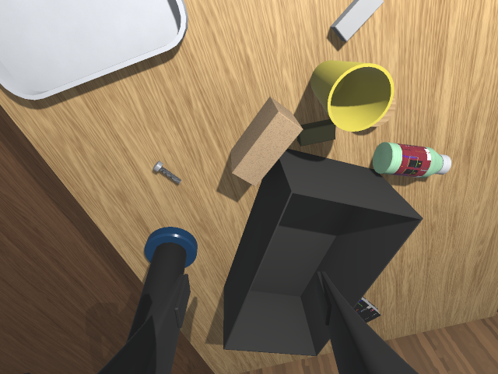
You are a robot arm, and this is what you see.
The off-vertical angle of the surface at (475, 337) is 0°.
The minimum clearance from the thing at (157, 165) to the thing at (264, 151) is 0.088m.
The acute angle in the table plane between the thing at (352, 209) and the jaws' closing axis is 73°.
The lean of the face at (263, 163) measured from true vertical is 90°.
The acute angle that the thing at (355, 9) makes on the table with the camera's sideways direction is 48°.
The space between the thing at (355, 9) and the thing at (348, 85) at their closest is 0.021m.
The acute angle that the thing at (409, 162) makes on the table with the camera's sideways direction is 9°.
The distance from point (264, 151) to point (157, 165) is 0.162m.
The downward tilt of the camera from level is 58°.
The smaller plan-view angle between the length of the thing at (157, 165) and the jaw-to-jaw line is 46°.
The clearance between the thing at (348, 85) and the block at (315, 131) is 0.028m.
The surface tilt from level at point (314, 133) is 0°.
